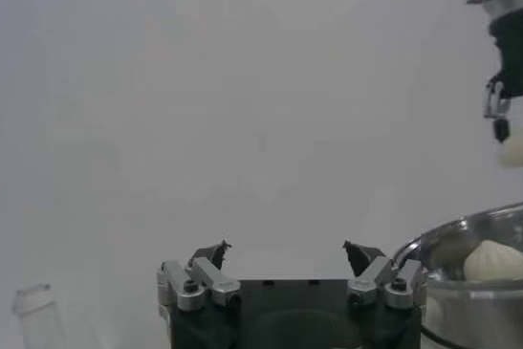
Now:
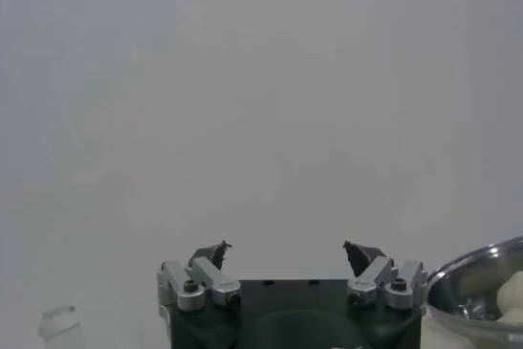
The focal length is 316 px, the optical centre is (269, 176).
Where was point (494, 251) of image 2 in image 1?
[464, 224]
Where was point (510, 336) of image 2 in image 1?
[471, 293]
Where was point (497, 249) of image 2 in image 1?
[466, 222]
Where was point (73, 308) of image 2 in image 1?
[48, 286]
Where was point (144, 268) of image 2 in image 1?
[122, 245]
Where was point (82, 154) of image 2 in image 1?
[55, 128]
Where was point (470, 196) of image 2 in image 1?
[445, 175]
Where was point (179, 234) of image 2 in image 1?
[157, 211]
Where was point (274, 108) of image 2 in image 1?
[255, 84]
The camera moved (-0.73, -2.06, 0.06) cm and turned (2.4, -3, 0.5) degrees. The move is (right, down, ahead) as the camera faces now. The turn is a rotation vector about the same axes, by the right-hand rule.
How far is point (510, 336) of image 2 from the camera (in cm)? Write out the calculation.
Match in image 1: (471, 293)
Lens distortion: small
Corrected for the turn = (471, 293) rotated by (-2.4, 3, -0.5) degrees = (500, 311)
Disparity in y = 311 - 336 = -25 px
Pixels from centre = 311 - 176 = 135 px
Depth = (focal length * move down - pixels from centre * move ahead) / disparity = (316 * (-2.06) - 135 * 0.06) / (-25) = (-650.96 - 8.1) / (-25) = -659.06 / (-25) = 26.4 cm
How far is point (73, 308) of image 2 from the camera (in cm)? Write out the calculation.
Match in image 1: (48, 286)
Lens distortion: small
Corrected for the turn = (48, 286) rotated by (-2.4, 3, -0.5) degrees = (70, 299)
Disparity in y = 299 - 308 = -9 px, too small to triangulate
Depth by eye ≈ 68.7 cm
